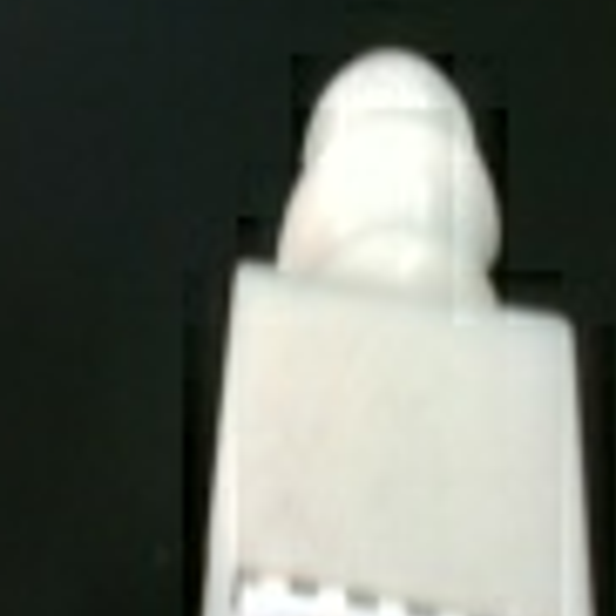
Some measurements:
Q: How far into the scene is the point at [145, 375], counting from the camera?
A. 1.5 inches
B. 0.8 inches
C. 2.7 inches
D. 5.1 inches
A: D
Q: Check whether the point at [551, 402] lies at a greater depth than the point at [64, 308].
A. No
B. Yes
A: A
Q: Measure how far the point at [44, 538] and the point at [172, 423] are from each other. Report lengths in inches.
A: 0.7 inches.
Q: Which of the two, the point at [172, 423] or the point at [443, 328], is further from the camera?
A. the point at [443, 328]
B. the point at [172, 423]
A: B
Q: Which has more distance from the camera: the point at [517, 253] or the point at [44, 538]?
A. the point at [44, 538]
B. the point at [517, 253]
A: B
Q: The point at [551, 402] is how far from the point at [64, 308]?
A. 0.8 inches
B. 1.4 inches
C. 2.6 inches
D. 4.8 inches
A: C
